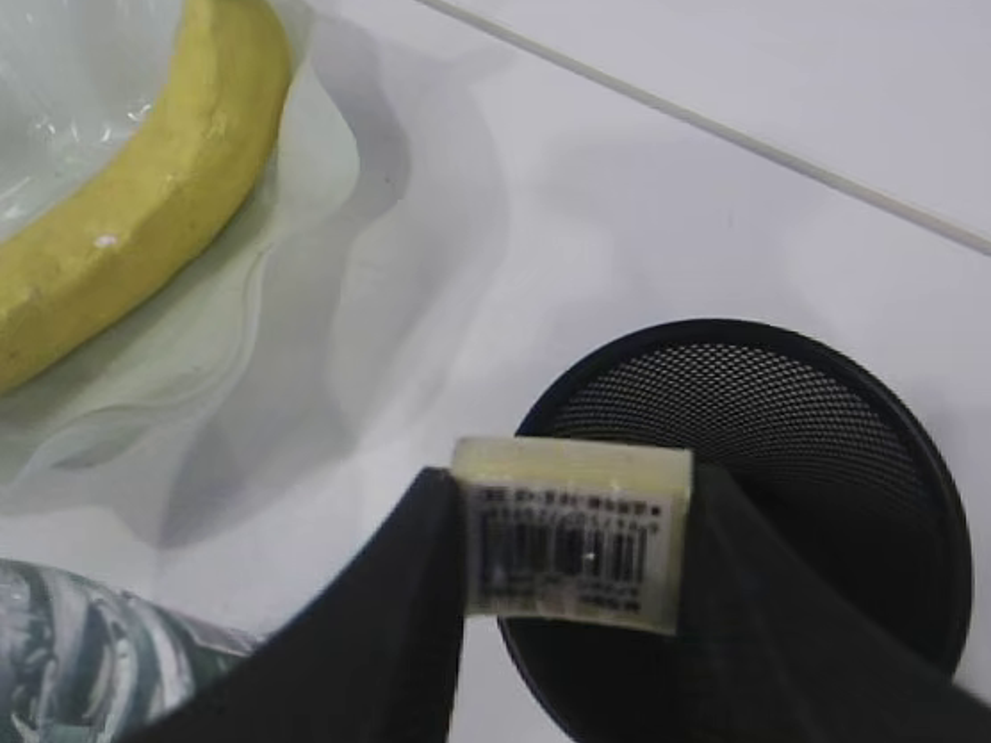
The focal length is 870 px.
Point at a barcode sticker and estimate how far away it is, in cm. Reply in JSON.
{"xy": [576, 522], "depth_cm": 11.0}
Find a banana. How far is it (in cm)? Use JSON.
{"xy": [145, 218], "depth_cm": 29.4}
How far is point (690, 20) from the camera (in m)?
0.35
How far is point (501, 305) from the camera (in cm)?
30.2
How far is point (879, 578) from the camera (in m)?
0.18
